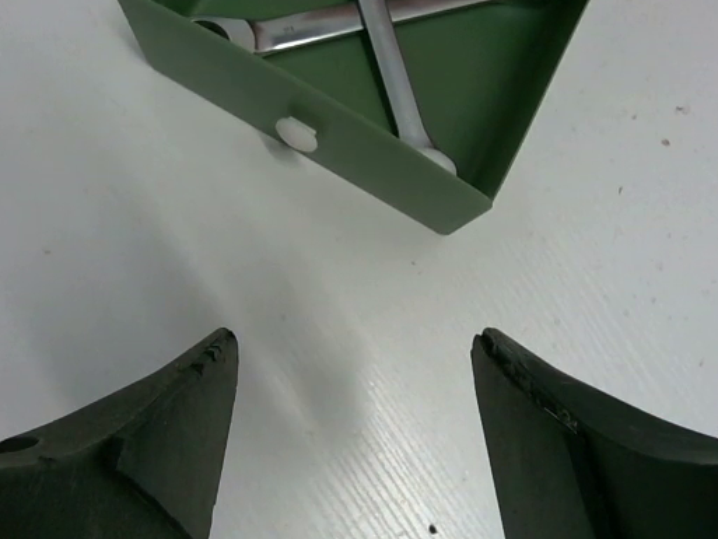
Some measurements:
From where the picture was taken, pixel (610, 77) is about 13.0 in away.
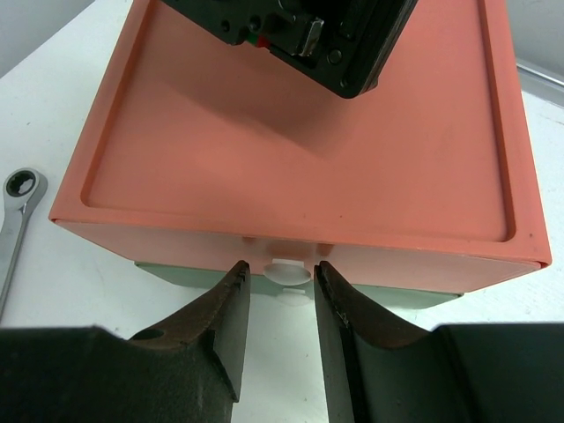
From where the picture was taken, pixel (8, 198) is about 11.7 in away.
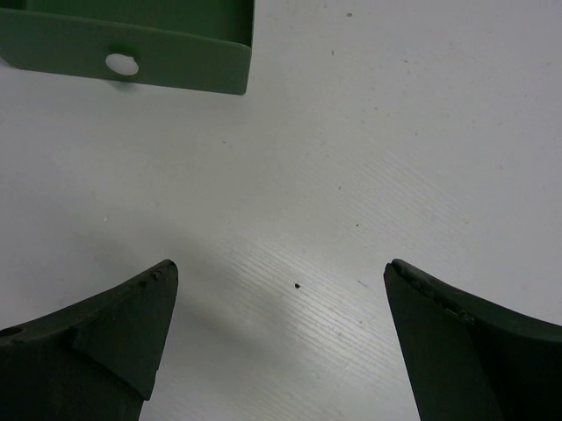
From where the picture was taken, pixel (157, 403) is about 9.3 in away.
